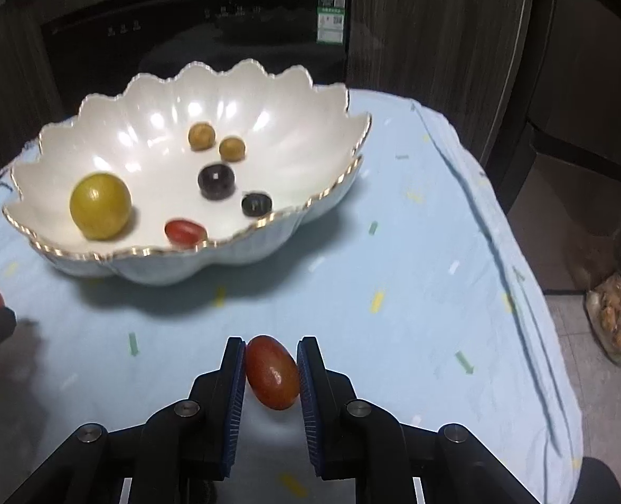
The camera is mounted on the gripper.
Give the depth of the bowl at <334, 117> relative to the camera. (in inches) From the viewpoint of this photo, the bowl at <334, 117> is 9.8 inches away.
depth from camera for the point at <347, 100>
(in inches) Seen from the camera, the point at <347, 100> lies at a depth of 9.6 inches.
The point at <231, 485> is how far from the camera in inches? From the lens, the point at <231, 485> is about 4.7 inches away.
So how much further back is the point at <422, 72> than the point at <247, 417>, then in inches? With the point at <247, 417> set to zero depth, the point at <422, 72> sits at 13.6 inches.
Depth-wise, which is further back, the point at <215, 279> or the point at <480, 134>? Comparing how far the point at <215, 279> and the point at <480, 134> are from the camera, the farther is the point at <480, 134>.
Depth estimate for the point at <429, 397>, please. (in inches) In this image, the depth of the point at <429, 397> is roughly 6.0 inches.
